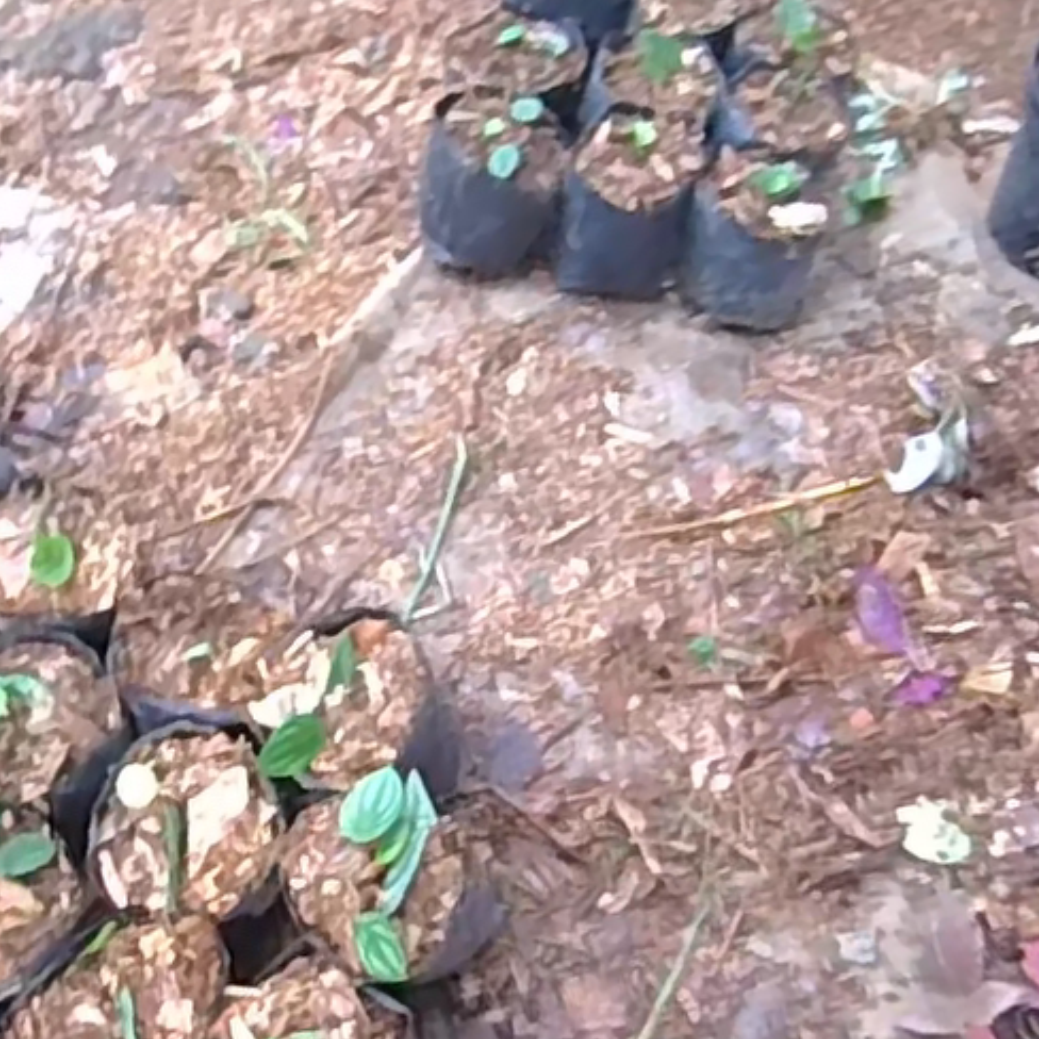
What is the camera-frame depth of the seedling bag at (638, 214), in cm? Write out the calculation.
Opposite edges: (650, 110), (604, 300)
True size parallel to the image plane ≈ 14.0 cm
Size in the image = √((650 - 604)² + (300 - 110)²) = 195 px
Focal length ≈ 1260 px
Distance = focal length × true size / size in the image = 1260 × 14.0 / 195 = 90.5 cm
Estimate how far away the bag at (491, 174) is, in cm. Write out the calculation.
Opposite edges: (490, 94), (490, 282)
True size parallel to the image plane ≈ 13.6 cm
Size in the image = 282 - 94 = 188 px
Distance = focal length × true size / size in the image = 1260 × 13.6 / 188 = 91.1 cm
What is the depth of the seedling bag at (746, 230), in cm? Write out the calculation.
Opposite edges: (754, 151), (754, 334)
True size parallel to the image plane ≈ 12.8 cm
Size in the image = 334 - 151 = 183 px
Distance = focal length × true size / size in the image = 1260 × 12.8 / 183 = 88.1 cm
